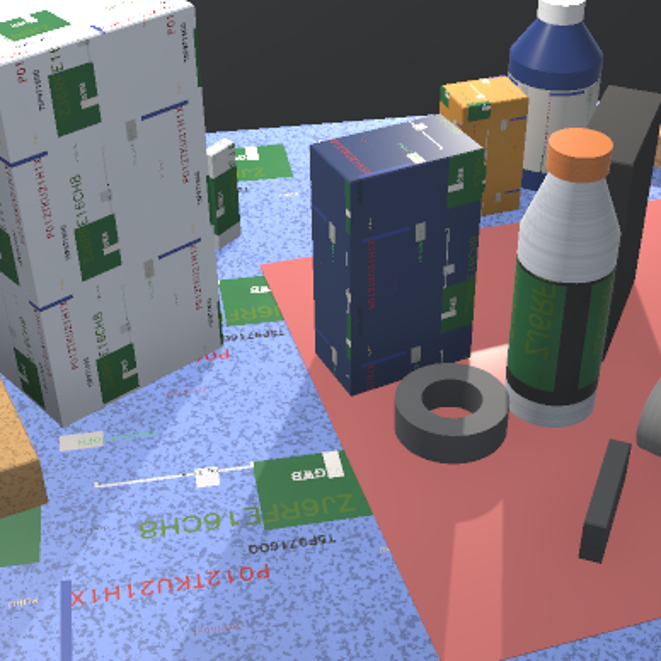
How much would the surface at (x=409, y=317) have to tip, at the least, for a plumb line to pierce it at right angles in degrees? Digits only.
90
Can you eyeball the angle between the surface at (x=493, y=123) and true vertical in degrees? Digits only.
0
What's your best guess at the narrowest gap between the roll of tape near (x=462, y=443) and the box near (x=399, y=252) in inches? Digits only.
0.6
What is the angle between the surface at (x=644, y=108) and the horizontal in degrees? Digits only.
0
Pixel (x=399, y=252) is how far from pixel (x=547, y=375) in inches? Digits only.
3.9
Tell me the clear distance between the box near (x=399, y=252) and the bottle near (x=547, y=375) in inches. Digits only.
1.2
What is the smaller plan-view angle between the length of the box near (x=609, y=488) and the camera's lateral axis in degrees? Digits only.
69
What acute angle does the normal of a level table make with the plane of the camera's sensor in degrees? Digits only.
36
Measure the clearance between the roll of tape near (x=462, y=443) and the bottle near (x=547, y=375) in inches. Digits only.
0.2
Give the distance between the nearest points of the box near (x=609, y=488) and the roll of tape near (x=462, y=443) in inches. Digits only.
2.2
